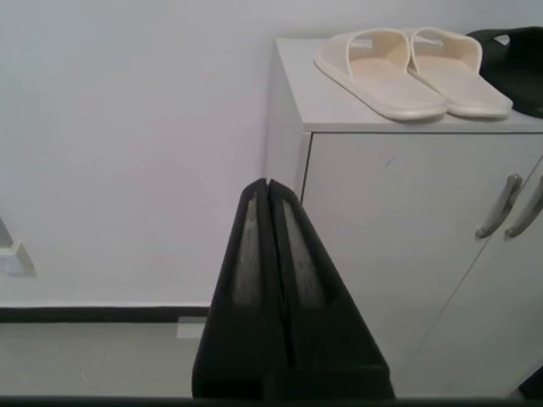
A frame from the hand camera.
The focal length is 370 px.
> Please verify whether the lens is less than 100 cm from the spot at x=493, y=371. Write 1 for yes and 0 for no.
1
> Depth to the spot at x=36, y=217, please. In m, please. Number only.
0.618
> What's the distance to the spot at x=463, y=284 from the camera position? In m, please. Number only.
0.467
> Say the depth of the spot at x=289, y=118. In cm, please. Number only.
36.0
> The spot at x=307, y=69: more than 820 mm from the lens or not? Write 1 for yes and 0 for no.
0
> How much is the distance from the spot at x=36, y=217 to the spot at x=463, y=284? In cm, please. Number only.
67.2
